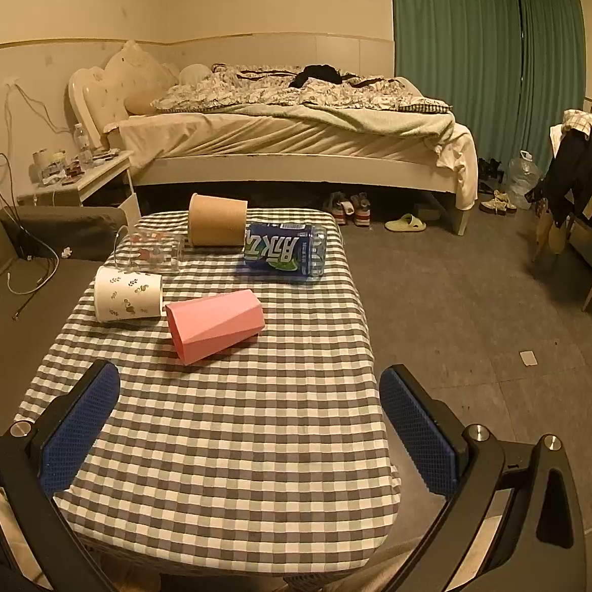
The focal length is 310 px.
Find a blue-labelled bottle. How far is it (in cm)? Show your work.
Position in the image: (294, 250)
Opposite edges: (244, 245), (325, 254)
Span in pixels = √((325 − 244)² + (254 − 245)²) = 81 px
Actual span ≈ 11.1 cm
Distance from the camera = focal length × actual span / span in pixels = 310 × 11.1 / 81 = 42.5 cm
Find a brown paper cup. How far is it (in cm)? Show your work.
Position in the image: (215, 218)
Opposite edges: (214, 245), (218, 197)
Span in pixels = √((218 − 214)² + (245 − 197)²) = 48 px
Actual span ≈ 7.6 cm
Distance from the camera = focal length × actual span / span in pixels = 310 × 7.6 / 48 = 49.1 cm
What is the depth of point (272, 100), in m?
1.38
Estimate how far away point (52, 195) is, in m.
1.03
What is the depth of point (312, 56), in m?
2.27
